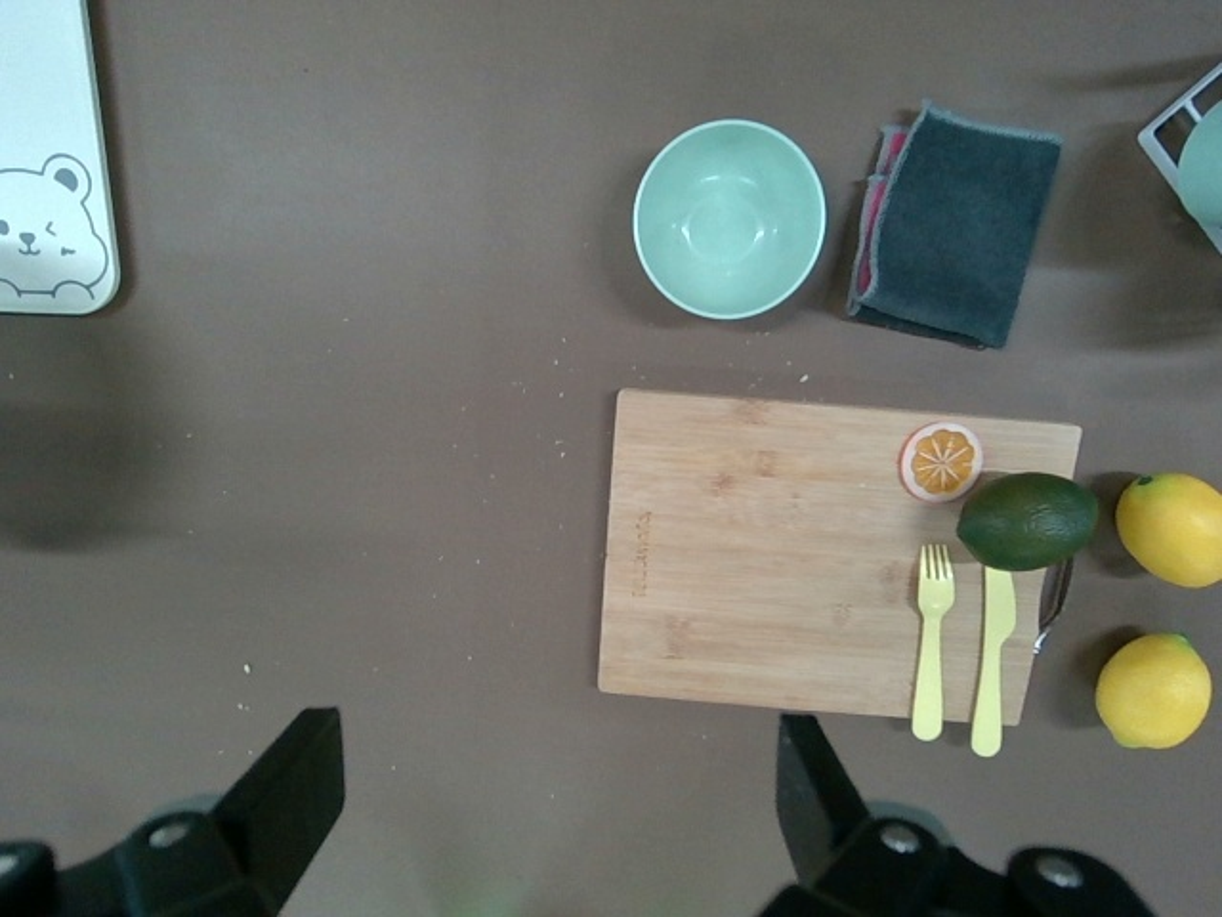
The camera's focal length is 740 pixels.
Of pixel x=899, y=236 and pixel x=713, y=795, pixel x=713, y=795 is lower.
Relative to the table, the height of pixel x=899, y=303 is 3.8 centimeters.
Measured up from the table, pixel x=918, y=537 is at 1.5 centimeters.
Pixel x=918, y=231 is 2.1 centimeters above the table.
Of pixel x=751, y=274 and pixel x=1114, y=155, pixel x=1114, y=155 is lower.
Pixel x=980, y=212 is 1.6 centimeters above the table.
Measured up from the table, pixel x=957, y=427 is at 1.6 centimeters.
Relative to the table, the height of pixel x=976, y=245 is 1.7 centimeters.
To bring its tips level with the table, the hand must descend 39.1 centimeters.
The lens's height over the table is 53.7 centimeters.
